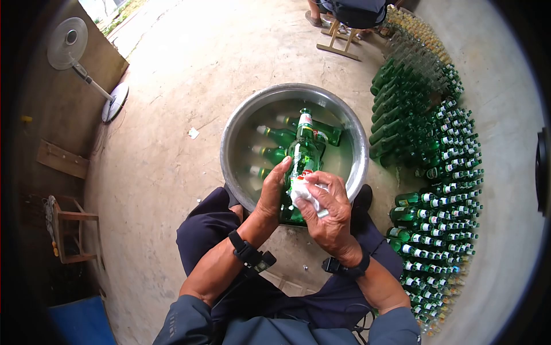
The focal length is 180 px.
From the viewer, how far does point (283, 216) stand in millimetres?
305

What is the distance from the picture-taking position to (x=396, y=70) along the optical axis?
72.9 centimetres

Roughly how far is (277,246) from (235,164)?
43.7 cm

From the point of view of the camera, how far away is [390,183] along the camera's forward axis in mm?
814

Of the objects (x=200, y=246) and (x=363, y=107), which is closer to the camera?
(x=200, y=246)

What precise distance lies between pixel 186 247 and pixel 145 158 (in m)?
0.835

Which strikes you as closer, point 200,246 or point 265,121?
point 200,246

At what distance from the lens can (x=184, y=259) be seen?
316 millimetres

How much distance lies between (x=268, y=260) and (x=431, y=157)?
0.984 meters

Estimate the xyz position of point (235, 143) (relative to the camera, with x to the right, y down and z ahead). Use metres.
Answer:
(-0.149, -0.096, 0.561)

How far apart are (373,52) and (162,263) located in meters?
2.036

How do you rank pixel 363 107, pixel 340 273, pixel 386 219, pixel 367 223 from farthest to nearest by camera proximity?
pixel 363 107, pixel 386 219, pixel 367 223, pixel 340 273

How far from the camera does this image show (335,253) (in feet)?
0.870

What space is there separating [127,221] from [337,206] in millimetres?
1181

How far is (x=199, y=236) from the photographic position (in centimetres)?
31.5

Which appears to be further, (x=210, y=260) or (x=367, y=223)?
(x=367, y=223)

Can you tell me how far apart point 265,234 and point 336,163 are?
1.272ft

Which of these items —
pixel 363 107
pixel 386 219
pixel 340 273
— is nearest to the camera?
pixel 340 273

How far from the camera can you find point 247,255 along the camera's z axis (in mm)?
303

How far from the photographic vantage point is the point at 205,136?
85.8 centimetres

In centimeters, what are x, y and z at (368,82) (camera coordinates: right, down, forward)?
(57.1, -59.4, 94.0)

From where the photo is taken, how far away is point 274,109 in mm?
625

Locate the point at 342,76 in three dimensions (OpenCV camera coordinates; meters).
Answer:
(0.377, -0.602, 0.932)
